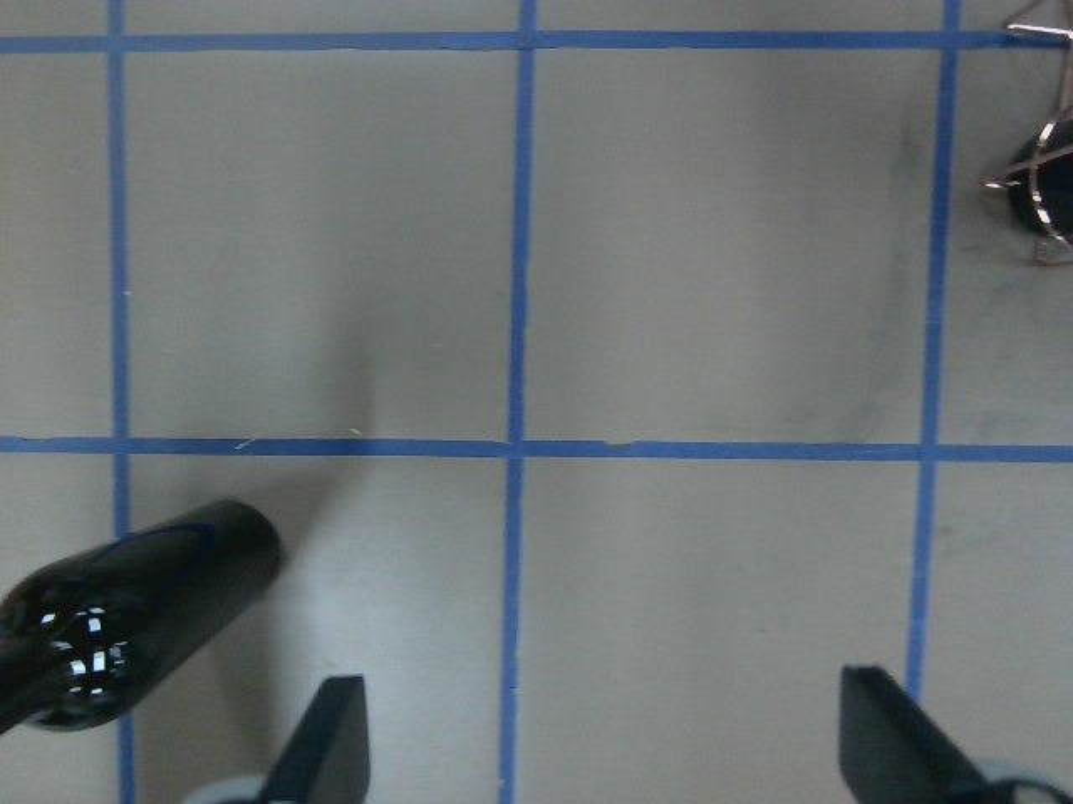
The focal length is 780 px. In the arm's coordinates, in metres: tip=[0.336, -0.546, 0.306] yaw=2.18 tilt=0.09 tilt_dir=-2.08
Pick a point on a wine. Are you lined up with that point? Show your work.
Wine: pixel (113, 615)
Where the gripper would land: (583, 494)
Offset right in the picture ≈ -0.193 m
Offset up in the picture ≈ -0.026 m
Picture right, in the arm's axes = (cos(yaw), sin(yaw)) = (cos(2.18), sin(2.18)) = (-0.572, 0.820)
Picture up, in the arm's axes = (-sin(yaw), cos(yaw)) = (-0.820, -0.572)
Move = offset right * picture right + offset up * picture up = -0.193 * (-0.572, 0.820) + (-0.026) * (-0.820, -0.572) = (0.132, -0.143) m
Target = tip + move = (0.336, -0.546) + (0.132, -0.143) = (0.468, -0.689) m
Distance to move = sqrt(0.132^2 + (-0.143)^2) = 0.195 m
Lined up (within 0.02 m)? 0.195 >= 0.02, so no
